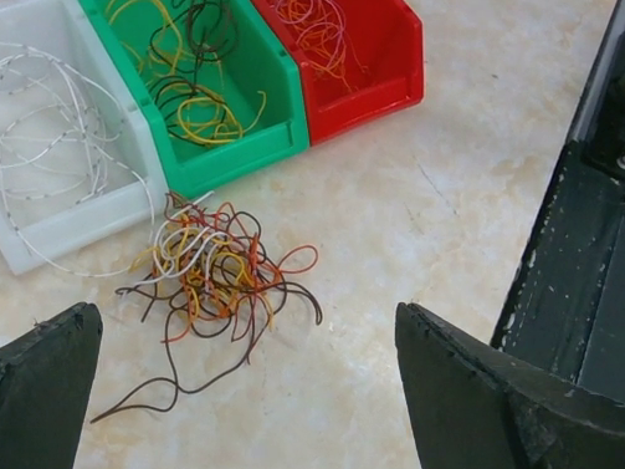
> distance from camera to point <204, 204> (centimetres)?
42.4cm.
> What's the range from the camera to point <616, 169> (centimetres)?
52.7cm.
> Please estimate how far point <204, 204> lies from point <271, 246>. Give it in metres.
0.064m.
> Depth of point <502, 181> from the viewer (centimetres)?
50.6cm.
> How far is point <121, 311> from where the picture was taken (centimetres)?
37.3cm.
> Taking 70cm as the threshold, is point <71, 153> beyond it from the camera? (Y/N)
N.
